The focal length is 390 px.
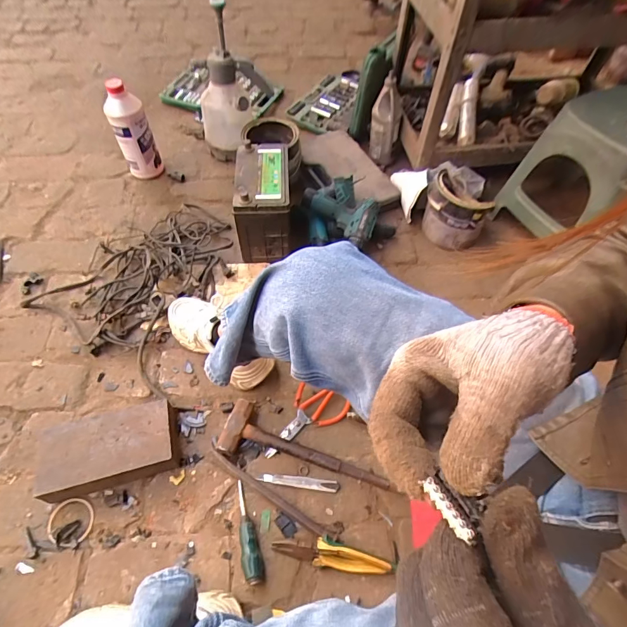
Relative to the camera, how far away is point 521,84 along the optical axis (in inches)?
49.72

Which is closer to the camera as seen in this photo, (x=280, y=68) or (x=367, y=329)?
(x=367, y=329)

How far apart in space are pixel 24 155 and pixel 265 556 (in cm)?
112.8

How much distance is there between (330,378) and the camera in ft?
1.49

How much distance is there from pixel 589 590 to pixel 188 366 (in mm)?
693

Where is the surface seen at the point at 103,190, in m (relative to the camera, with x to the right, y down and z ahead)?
(-0.537, -0.315, 1.001)

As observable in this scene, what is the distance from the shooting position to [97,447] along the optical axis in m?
0.67

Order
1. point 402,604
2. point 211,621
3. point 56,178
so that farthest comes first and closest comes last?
1. point 56,178
2. point 211,621
3. point 402,604

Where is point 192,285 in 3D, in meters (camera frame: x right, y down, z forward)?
(-0.264, -0.061, 0.851)

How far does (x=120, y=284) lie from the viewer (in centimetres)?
87.0

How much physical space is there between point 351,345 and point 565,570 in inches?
11.08

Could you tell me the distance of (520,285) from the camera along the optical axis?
36.86 inches

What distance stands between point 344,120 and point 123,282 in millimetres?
793

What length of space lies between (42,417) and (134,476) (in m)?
0.22

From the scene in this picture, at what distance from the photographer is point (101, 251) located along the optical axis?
35.32 inches

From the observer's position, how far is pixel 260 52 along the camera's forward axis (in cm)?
117.0

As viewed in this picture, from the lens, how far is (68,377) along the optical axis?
0.78 metres

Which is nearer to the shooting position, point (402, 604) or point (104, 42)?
point (402, 604)

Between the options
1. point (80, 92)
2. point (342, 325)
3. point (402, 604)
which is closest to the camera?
point (402, 604)

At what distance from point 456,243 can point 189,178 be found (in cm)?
72.3

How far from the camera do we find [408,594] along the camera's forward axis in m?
0.16

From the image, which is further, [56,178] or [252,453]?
[56,178]

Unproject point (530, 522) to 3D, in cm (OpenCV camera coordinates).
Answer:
(8.2, 7.9, 14.8)
